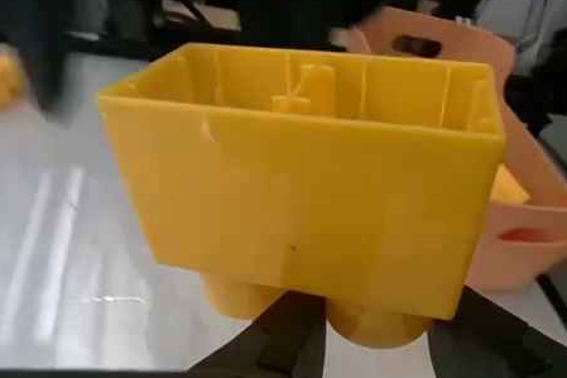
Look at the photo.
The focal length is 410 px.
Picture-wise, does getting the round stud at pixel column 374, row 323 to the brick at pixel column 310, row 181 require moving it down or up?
up
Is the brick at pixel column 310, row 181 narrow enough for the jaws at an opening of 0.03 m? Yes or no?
No
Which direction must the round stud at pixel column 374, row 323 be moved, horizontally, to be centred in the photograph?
left
